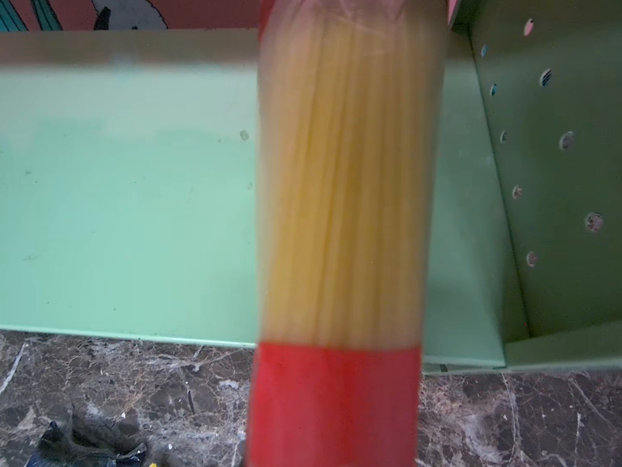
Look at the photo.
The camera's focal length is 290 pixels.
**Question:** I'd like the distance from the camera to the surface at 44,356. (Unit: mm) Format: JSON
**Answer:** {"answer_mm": 253}

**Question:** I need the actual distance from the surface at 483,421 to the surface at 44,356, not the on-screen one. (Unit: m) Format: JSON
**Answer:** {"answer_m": 0.366}

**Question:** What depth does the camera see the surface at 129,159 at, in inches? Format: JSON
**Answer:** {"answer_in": 6.5}

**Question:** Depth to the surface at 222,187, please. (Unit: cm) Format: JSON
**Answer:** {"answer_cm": 15.3}

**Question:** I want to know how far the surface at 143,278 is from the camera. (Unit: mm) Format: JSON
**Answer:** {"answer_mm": 136}

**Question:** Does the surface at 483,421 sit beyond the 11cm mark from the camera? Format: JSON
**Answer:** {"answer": true}

